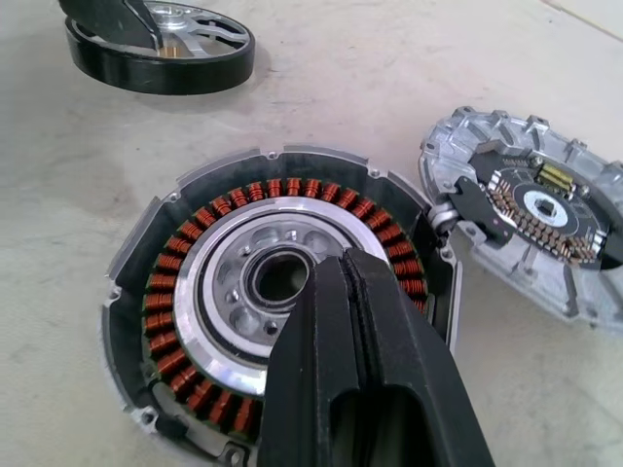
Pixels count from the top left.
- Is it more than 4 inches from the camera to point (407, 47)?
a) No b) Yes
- b) Yes
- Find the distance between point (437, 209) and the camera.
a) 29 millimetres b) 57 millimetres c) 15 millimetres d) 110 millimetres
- d) 110 millimetres
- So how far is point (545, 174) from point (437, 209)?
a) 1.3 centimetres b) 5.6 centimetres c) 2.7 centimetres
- b) 5.6 centimetres
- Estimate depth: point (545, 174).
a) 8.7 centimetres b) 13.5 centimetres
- b) 13.5 centimetres
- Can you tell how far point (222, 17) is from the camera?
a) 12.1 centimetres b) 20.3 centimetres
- b) 20.3 centimetres
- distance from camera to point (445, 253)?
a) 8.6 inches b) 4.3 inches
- b) 4.3 inches
